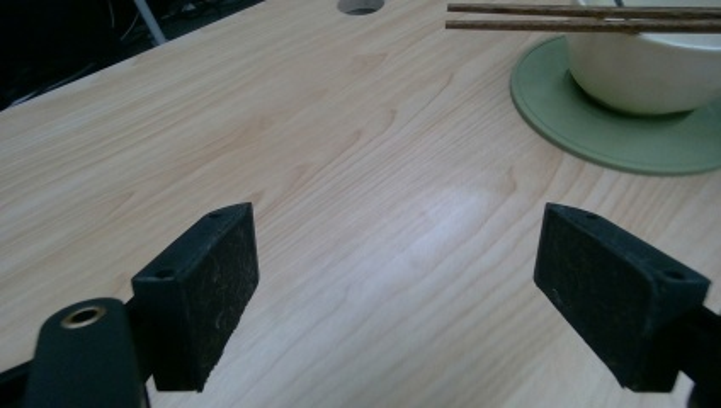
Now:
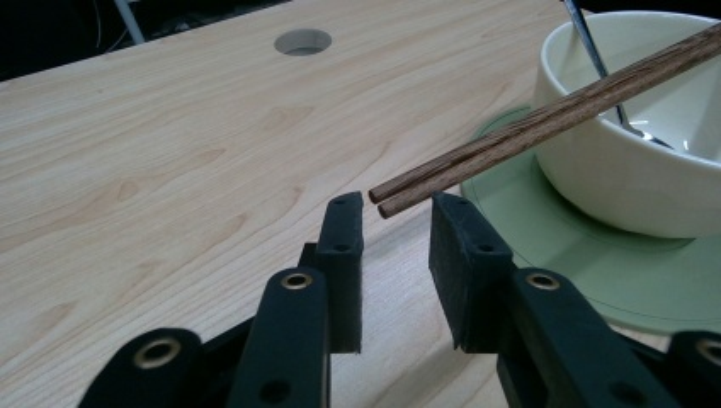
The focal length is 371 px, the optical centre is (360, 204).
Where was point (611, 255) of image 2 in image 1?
[627, 132]
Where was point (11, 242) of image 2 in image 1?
[199, 161]
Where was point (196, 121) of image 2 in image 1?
[297, 71]
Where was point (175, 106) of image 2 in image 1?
[276, 62]
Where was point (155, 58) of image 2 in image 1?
[244, 27]
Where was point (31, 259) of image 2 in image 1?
[219, 170]
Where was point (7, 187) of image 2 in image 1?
[177, 128]
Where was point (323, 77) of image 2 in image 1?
[387, 30]
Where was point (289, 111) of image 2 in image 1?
[368, 58]
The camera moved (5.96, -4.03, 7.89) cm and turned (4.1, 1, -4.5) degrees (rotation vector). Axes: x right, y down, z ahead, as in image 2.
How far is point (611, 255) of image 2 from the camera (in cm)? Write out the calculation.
Match in image 1: (627, 132)
Lens distortion: small
With the camera's turn undone = (627, 132) rotated by (-4.1, -1, 4.5) degrees = (619, 180)
Parallax in y = 180 - 255 = -75 px
Pixels from centre = 180 - 204 = -24 px
Depth = (focal length × move down - pixels from centre × move ahead) / parallax = (371 × (-4.03) - (-24) × 7.89) / (-75) = (-1495.13 - (-189.36)) / (-75) = -1305.77 / (-75) = 17.4 cm
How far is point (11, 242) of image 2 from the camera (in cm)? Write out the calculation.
Match in image 1: (199, 161)
Lens distortion: small
With the camera's turn undone = (199, 161) rotated by (-4.1, -1, 4.5) degrees = (195, 175)
Parallax in x = 195 - 11 = 184 px
Pixels from centre = 195 - 360 = -165 px
Depth = (focal length × move right - pixels from centre × move ahead) / parallax = (371 × 5.96 - (-165) × 7.89) / 184 = (2211.16 - (-1301.85)) / 184 = 3513.01 / 184 = 19.1 cm
